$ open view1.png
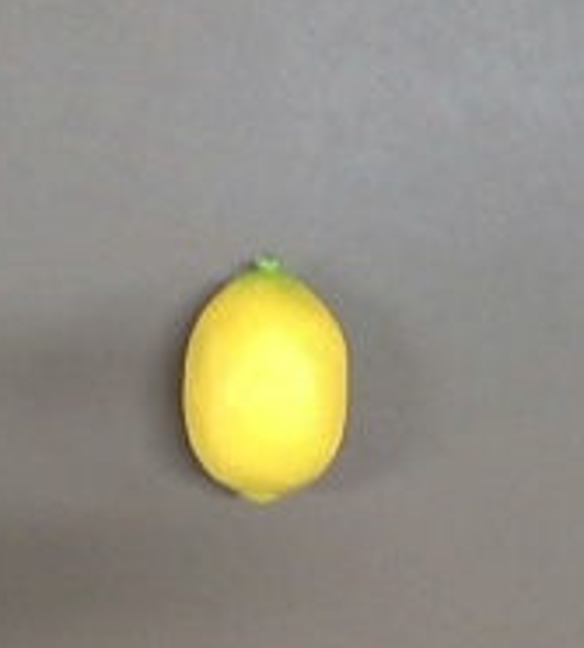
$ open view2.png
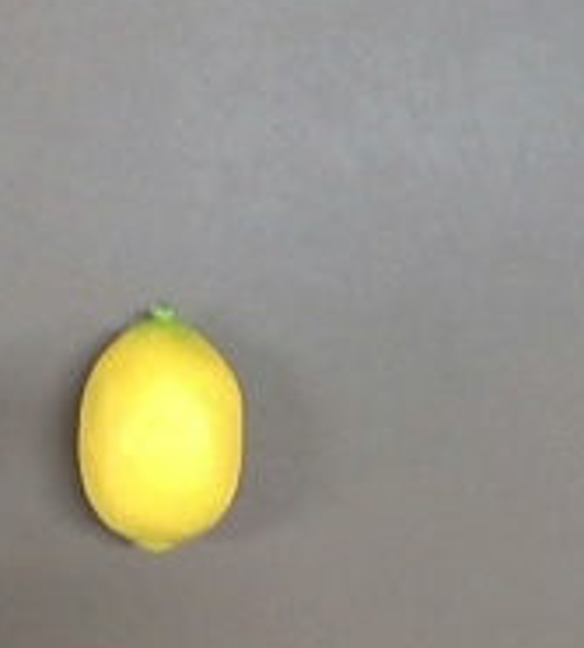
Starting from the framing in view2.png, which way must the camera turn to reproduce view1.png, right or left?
Left.
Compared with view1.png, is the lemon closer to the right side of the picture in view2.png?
No.
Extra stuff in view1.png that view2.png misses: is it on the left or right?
Left.
